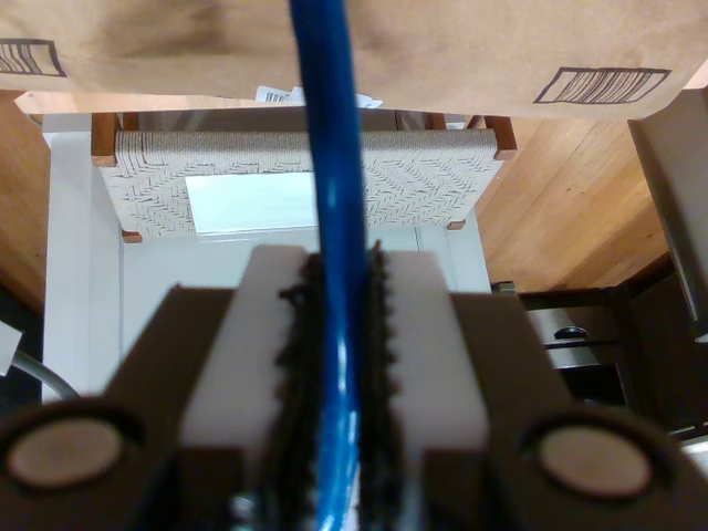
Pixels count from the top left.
- Is it the surface at (x=38, y=52) or the surface at (x=4, y=309) that's closer to the camera?
- The surface at (x=38, y=52).
